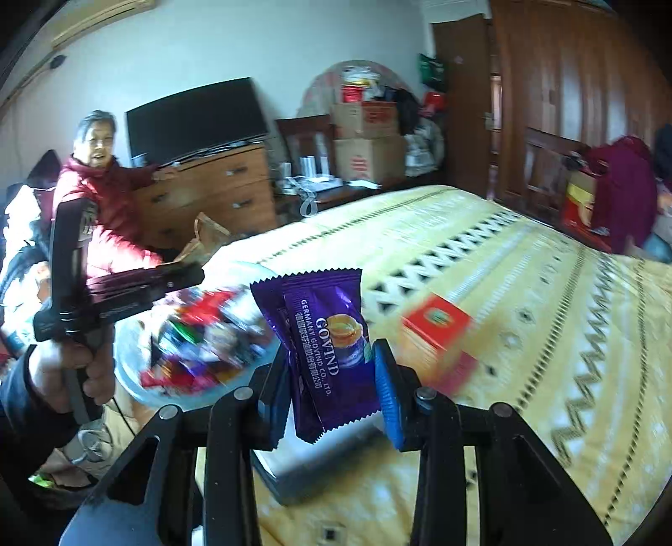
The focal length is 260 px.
<question>Where in the image do you see the wooden dresser, and how far from the camera (in cm)?</question>
<answer>(x=218, y=188), 116.3 centimetres</answer>
<question>Compare the purple packet with point (x=481, y=400): which one is closer to the camera?</question>
<answer>purple packet</answer>
<question>Measure the bed located at (x=525, y=269) to point (x=201, y=119), straight line. (in cm)</question>
<answer>167.8</answer>
